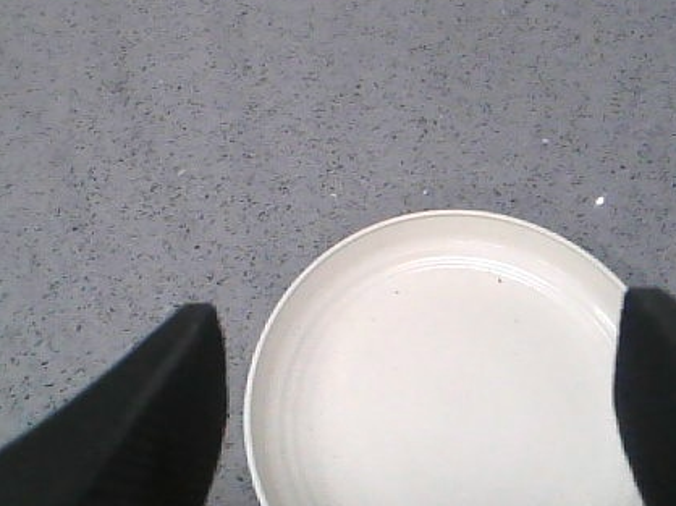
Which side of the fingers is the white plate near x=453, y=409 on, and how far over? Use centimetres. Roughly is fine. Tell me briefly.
Just about 2 cm to the right.

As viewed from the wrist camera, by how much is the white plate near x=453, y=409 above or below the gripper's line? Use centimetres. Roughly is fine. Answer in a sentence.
You need 18 cm down.

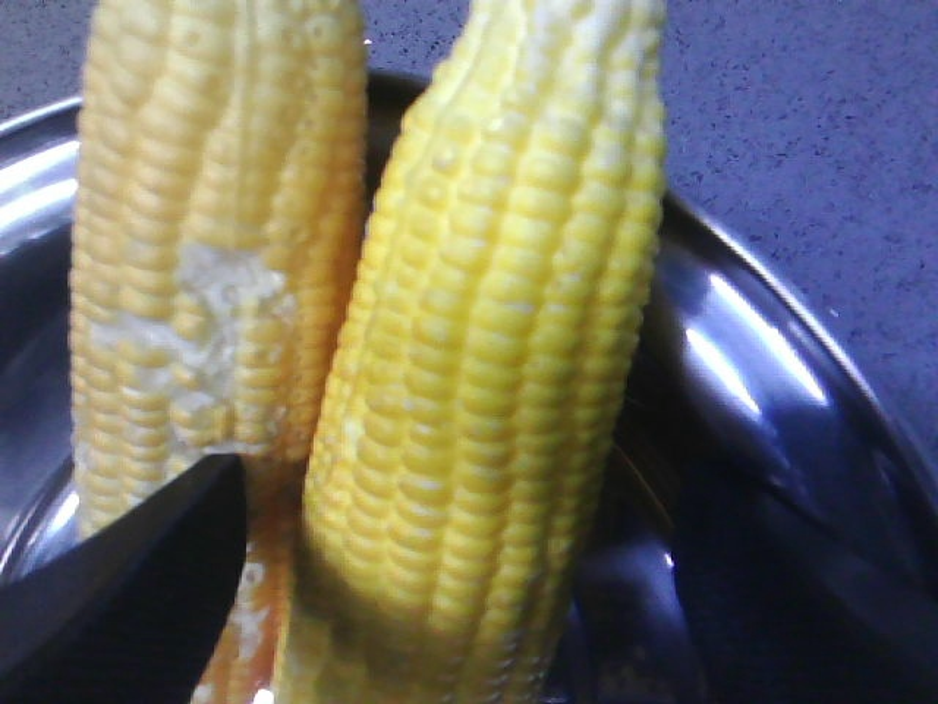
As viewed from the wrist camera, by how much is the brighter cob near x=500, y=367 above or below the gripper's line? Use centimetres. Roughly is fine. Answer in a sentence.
You need 3 cm up.

